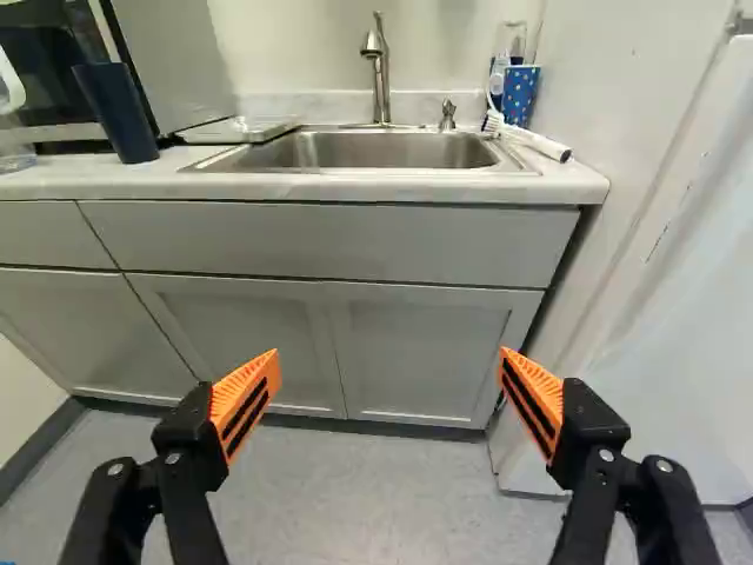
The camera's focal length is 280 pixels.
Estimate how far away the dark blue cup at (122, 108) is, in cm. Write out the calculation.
Real span ≈ 8.5 cm
Endpoints: (98, 120), (140, 100)
Span in the image = √((140 - 98)² + (120 - 100)²) = 47 px
Depth = focal length × real span / span in the image = 280 × 8.5 / 47 = 50.6 cm
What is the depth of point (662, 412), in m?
0.430
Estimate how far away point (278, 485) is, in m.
0.832
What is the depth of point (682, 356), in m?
0.372
